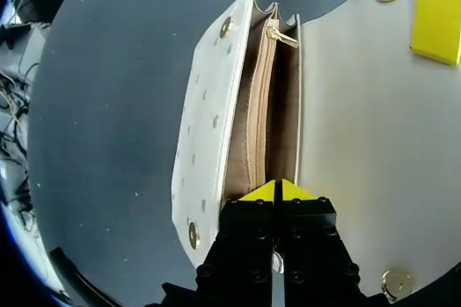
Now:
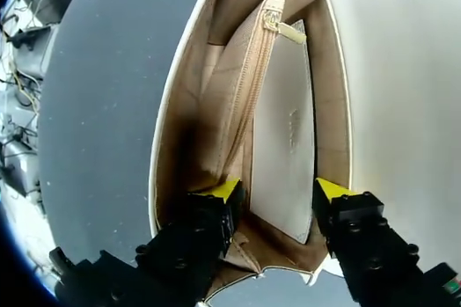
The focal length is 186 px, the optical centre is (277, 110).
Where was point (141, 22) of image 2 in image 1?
[133, 28]
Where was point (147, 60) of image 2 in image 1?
[139, 64]
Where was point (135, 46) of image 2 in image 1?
[127, 50]
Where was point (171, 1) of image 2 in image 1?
[161, 10]
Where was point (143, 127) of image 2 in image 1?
[134, 126]
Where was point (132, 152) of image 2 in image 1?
[123, 150]
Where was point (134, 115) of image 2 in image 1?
[125, 115]
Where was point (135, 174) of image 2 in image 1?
[126, 171]
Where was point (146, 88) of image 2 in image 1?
[137, 90]
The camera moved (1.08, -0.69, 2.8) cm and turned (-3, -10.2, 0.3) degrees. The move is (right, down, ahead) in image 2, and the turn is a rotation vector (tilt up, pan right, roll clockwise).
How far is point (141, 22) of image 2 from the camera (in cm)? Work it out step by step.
Same point in image 1: (133, 28)
Lens distortion: too large to triangulate
Estimated depth ≈ 14.4 cm
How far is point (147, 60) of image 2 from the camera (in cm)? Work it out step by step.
Same point in image 1: (139, 64)
Lens distortion: too large to triangulate
Estimated depth ≈ 14.7 cm
